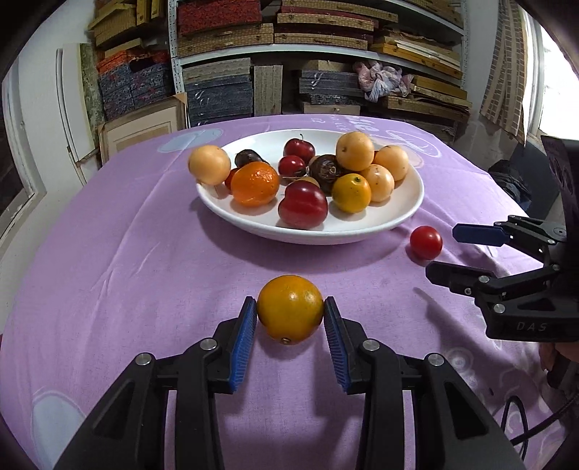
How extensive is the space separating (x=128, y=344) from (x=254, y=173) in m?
0.18

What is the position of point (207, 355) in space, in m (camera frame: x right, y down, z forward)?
(-0.030, 0.040, 0.070)

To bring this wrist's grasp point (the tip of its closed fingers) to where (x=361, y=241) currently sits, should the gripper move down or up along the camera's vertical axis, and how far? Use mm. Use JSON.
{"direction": "up", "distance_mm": 39}

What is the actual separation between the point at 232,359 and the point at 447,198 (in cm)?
33.2

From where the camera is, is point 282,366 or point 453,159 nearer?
point 282,366

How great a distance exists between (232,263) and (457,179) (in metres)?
0.40

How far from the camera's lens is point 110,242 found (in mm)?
203

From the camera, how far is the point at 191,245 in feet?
0.65

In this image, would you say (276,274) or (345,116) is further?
(345,116)

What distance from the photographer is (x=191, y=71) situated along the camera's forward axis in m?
0.88

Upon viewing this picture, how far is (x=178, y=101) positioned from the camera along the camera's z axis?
92.6 centimetres

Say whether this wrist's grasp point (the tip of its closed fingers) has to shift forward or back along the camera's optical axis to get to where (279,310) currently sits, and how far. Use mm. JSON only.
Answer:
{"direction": "back", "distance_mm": 24}

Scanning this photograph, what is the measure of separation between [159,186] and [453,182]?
0.48 m

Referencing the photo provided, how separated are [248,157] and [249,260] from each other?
11.6 centimetres

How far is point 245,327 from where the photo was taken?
93 millimetres

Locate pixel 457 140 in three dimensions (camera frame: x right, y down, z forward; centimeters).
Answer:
(132.7, -84.2, 124.7)

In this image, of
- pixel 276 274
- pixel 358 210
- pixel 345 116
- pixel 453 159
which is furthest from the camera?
pixel 345 116

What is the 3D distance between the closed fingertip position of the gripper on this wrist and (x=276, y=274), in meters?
0.04

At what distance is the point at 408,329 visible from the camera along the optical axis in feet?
0.45

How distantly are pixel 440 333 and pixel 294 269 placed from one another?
0.418ft

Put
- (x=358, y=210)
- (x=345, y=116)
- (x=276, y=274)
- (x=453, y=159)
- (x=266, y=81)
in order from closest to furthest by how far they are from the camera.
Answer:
(x=276, y=274) → (x=358, y=210) → (x=453, y=159) → (x=345, y=116) → (x=266, y=81)

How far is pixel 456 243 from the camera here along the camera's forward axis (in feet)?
0.62

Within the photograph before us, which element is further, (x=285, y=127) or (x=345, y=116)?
(x=345, y=116)

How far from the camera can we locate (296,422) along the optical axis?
9.7 cm

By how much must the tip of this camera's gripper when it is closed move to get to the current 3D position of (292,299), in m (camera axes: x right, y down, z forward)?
(0.002, -0.008, -0.022)

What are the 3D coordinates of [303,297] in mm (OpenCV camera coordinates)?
(7, 26, 111)

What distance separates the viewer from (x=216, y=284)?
166mm
